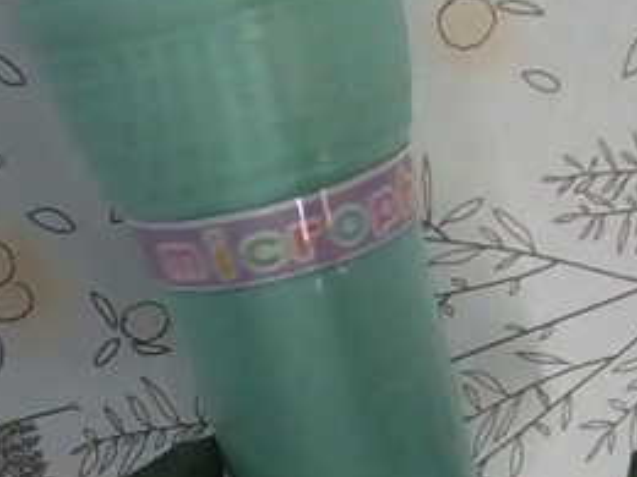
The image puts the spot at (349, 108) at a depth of five inches.
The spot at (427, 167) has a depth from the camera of six inches.
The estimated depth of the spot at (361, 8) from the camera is five inches.
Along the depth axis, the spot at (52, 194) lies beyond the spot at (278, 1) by two inches.
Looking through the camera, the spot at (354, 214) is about five inches away.
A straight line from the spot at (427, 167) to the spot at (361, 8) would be two inches long.
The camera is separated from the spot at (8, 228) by six inches.
